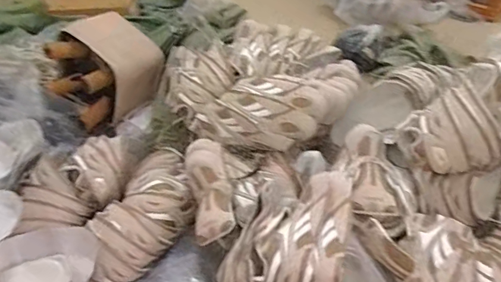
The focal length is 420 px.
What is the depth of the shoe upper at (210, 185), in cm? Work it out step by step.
Edges: (202, 138), (218, 239)
Actual span ≈ 21.4 cm
Span in pixels = √((218 - 202)² + (239 - 138)²) = 102 px
Distance from the camera = focal length × actual span / span in pixels = 420 × 21.4 / 102 = 88.1 cm
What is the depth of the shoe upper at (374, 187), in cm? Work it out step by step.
Edges: (345, 139), (410, 233)
Actual span ≈ 24.8 cm
Span in pixels = √((410 - 345)² + (233 - 139)²) = 114 px
Distance from the camera = focal length × actual span / span in pixels = 420 × 24.8 / 114 = 91.4 cm
